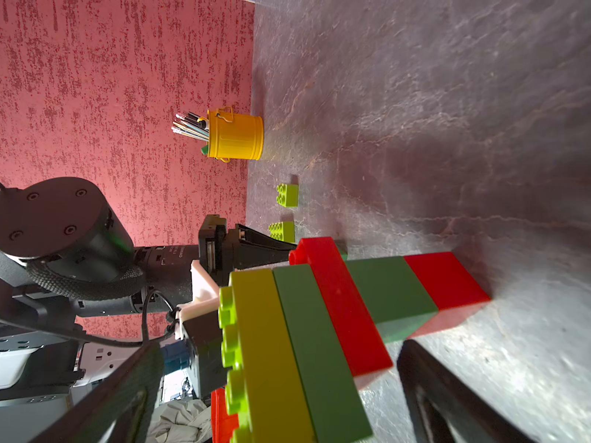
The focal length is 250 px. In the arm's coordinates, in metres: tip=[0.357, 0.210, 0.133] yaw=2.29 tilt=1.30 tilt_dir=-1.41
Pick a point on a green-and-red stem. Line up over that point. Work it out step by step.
Green-and-red stem: at (390, 292)
Spot straight below the gripper: (495, 326)
Error right in the picture ≈ -0.009 m
Error up in the picture ≈ 0.019 m
Picture right, in the arm's axes = (cos(yaw), sin(yaw)) = (cos(2.29), sin(2.29)) = (-0.659, 0.752)
Picture up, in the arm's axes = (-sin(yaw), cos(yaw)) = (-0.752, -0.659)
Move = error right × picture right + error up × picture up = -0.009 × (-0.659, 0.752) + 0.019 × (-0.752, -0.659) = (-0.008, -0.019) m
New position = tip + move = (0.357, 0.210) + (-0.008, -0.019) = (0.349, 0.191) m
Length of the move = √((-0.008)² + (-0.019)²) = 0.021 m
Already lined up (within 0.02 m)? 0.021 ≥ 0.02, so no
